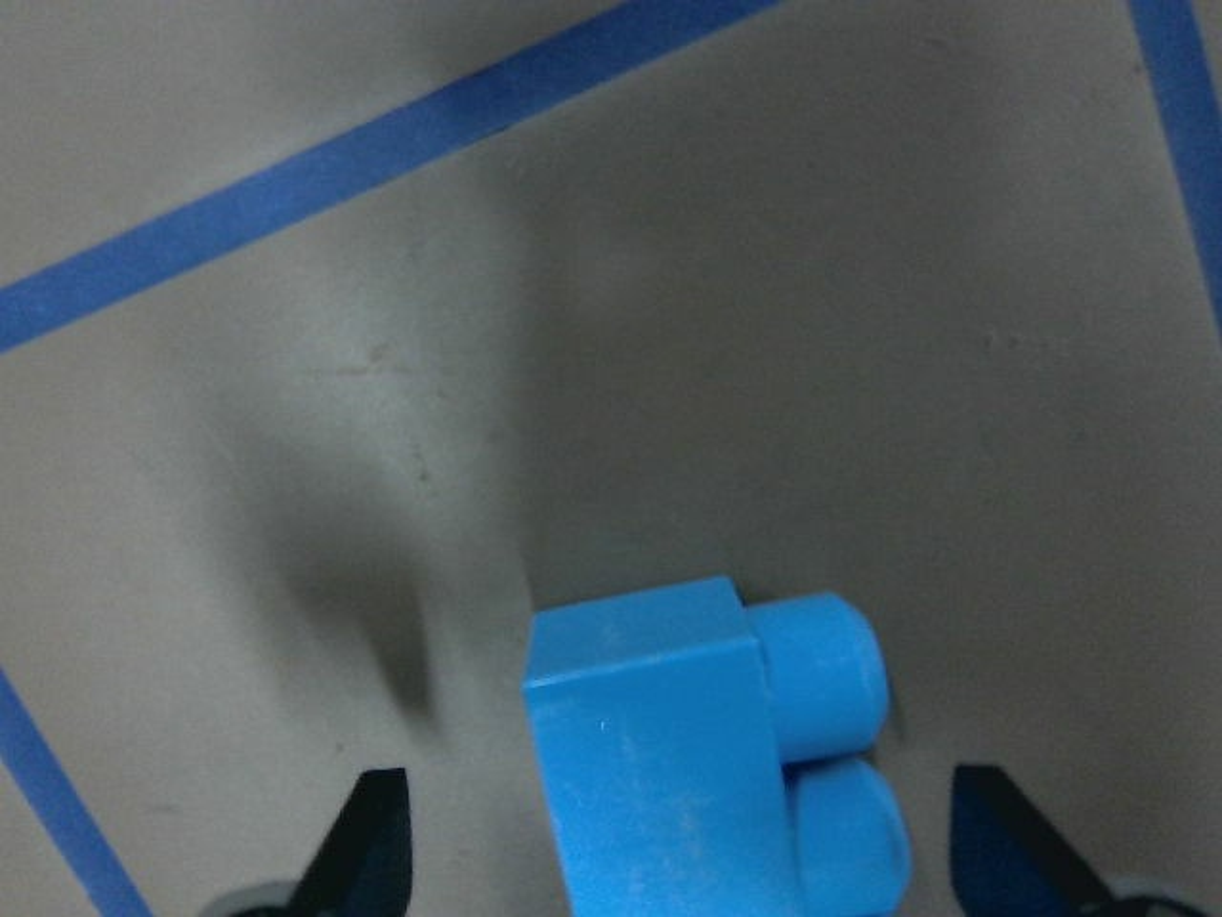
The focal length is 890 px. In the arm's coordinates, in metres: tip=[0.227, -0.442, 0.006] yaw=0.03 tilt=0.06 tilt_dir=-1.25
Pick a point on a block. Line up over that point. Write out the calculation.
Block: at (688, 744)
Going straight down, the gripper lands at: (684, 779)
Gap right in the picture ~ 0.000 m
Gap up in the picture ~ 0.017 m
Picture right, in the arm's axes = (cos(yaw), sin(yaw)) = (cos(0.03), sin(0.03)) = (1.000, 0.030)
Picture up, in the arm's axes = (-sin(yaw), cos(yaw)) = (-0.030, 1.000)
Move = gap right * picture right + gap up * picture up = 0.000 * (1.000, 0.030) + 0.017 * (-0.030, 1.000) = (-0.001, 0.017) m
Target = tip + move = (0.227, -0.442) + (-0.001, 0.017) = (0.226, -0.425) m
Distance to move = sqrt((-0.001)**2 + 0.017**2) = 0.017 m
Already lined up (within 0.02 m)? 0.017 < 0.02, so yes
